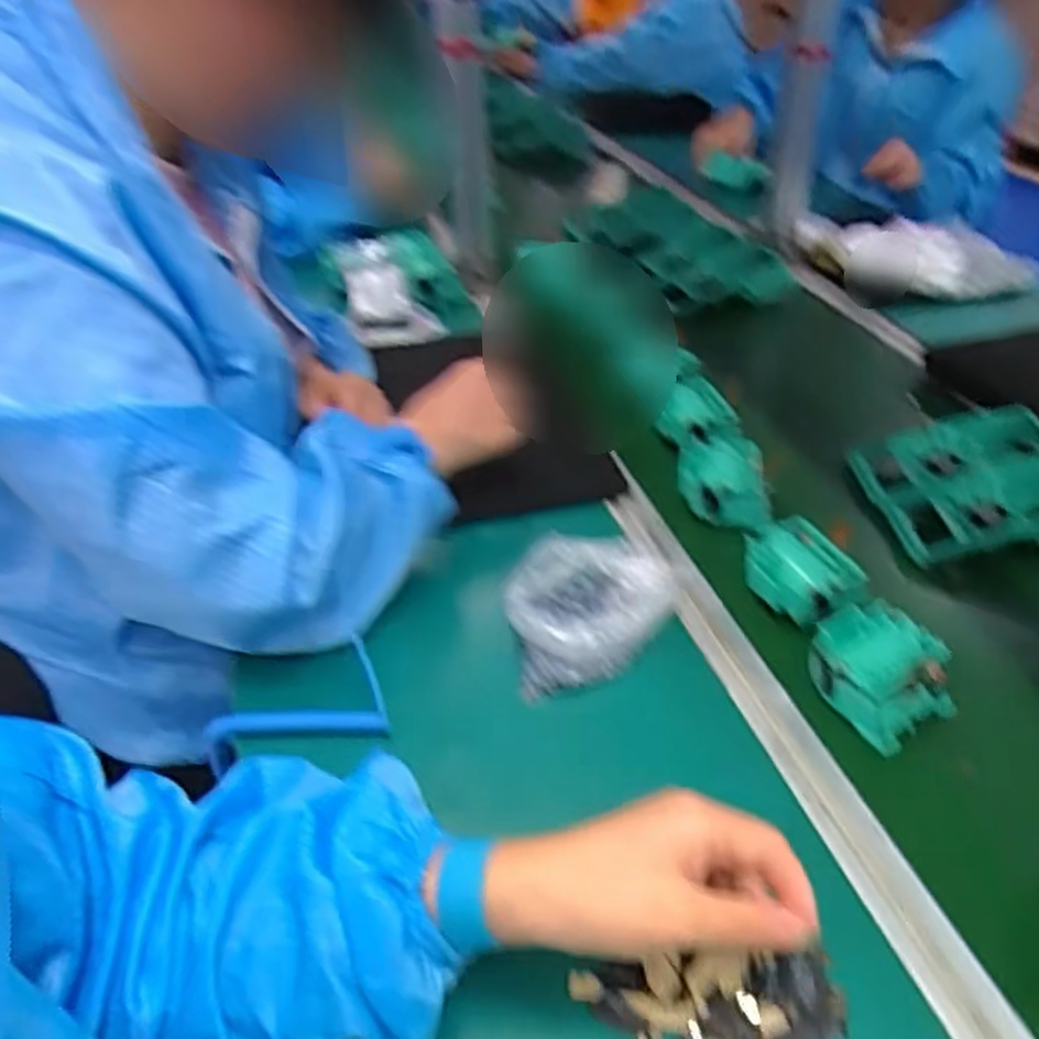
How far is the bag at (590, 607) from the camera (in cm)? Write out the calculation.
Edge pixels: (502, 599), (680, 599)
Actual size ≈ 12.4 cm
Apparent size = 680 − 502 = 178 px
Focal length ≈ 820 px
Distance from the camera = focal length × actual size ÷ apparent size = 820 × 12.4 ÷ 178 = 57.1 cm
